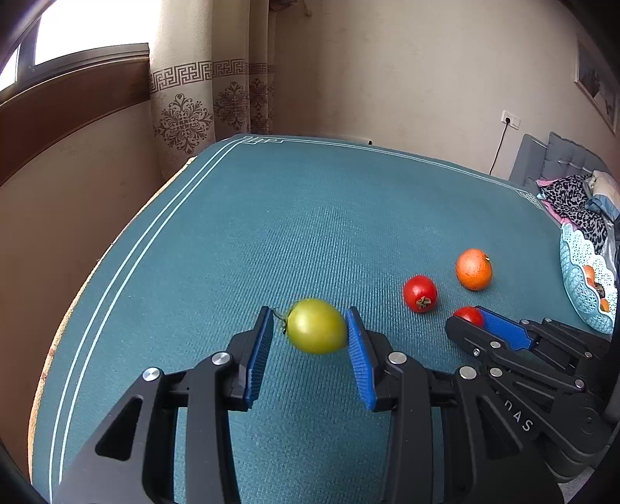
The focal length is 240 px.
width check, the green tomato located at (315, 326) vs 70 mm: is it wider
no
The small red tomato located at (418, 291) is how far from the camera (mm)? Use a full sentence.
In this image, the depth of the small red tomato located at (418, 291) is roughly 164 mm.
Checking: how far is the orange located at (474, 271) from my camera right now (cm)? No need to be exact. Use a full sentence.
The orange located at (474, 271) appears at a camera distance of 18 cm.
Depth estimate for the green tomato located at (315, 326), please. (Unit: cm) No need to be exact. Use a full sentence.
The green tomato located at (315, 326) has a depth from the camera of 11 cm.
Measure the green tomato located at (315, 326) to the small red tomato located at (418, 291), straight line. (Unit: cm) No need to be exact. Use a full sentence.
A string stretched from the green tomato located at (315, 326) to the small red tomato located at (418, 291) would measure 10 cm.
